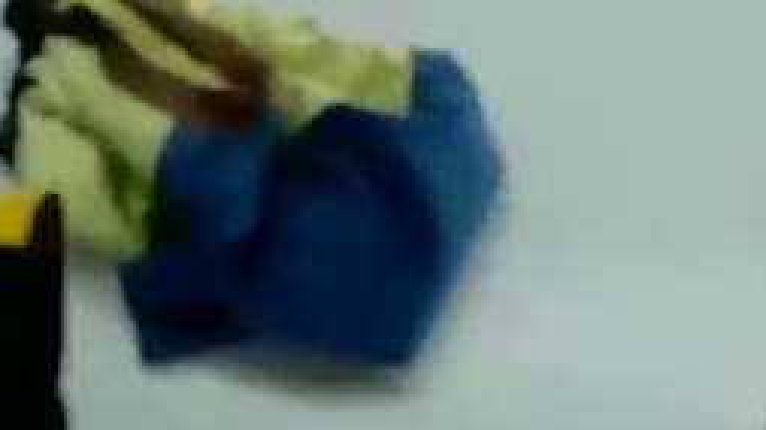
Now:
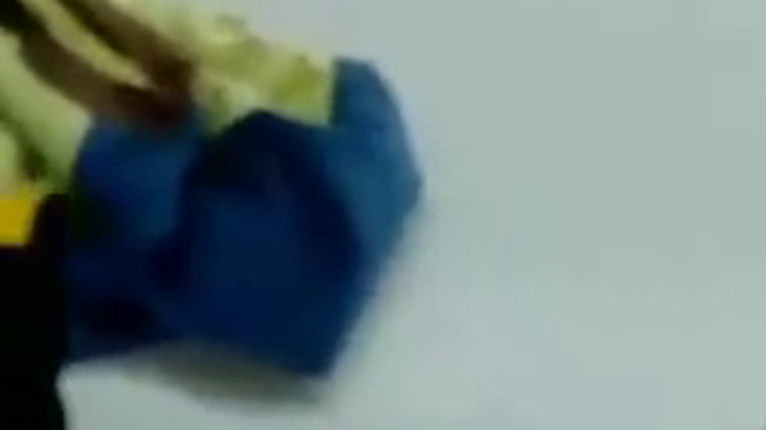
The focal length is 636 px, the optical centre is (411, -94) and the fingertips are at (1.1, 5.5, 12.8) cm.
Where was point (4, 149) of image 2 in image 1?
[87, 159]
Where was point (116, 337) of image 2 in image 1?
[198, 337]
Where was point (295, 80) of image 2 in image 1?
[371, 74]
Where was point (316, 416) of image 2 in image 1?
[398, 407]
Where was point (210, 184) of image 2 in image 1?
[288, 180]
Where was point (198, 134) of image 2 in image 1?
[276, 133]
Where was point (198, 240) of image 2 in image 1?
[277, 236]
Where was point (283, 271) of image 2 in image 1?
[362, 262]
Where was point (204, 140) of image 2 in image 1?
[282, 139]
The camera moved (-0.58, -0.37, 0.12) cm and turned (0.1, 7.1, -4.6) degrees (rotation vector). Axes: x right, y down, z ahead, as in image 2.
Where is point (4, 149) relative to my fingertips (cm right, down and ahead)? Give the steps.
In image 1: (87, 159)
Lens distortion: too large to triangulate
Depth ~ 18.4 cm
Right of the camera ~ -14.7 cm
Down from the camera ~ 8.8 cm
Offset = (right, down, depth) - fingertips = (-14.7, 8.8, 18.4) - (1.1, 5.5, 12.8) = (-15.8, 3.3, 5.6) cm
Between the fingers? no
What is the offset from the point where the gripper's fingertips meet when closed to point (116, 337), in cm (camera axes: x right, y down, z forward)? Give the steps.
In image 1: (198, 337)
Lens distortion: too large to triangulate
Depth ~ 15.7 cm
Right of the camera ~ -9.7 cm
Down from the camera ~ 14.2 cm
Offset = (right, down, depth) - fingertips = (-9.7, 14.2, 15.7) - (1.1, 5.5, 12.8) = (-10.8, 8.7, 2.9) cm
Between the fingers? no
